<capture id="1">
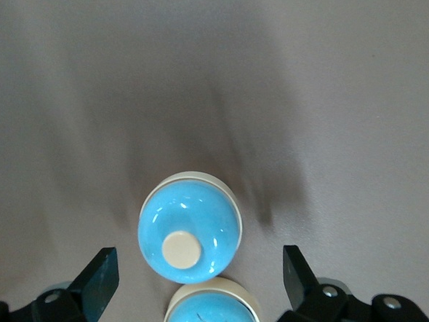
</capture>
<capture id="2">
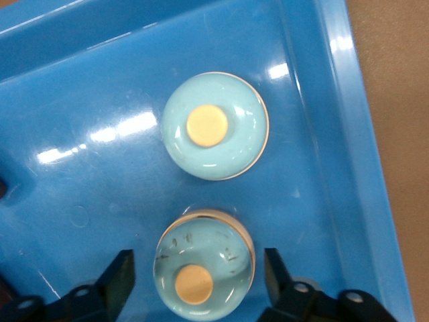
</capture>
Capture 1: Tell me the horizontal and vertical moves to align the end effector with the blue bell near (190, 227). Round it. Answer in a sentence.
It needs 0.00 m left and 0.02 m up.
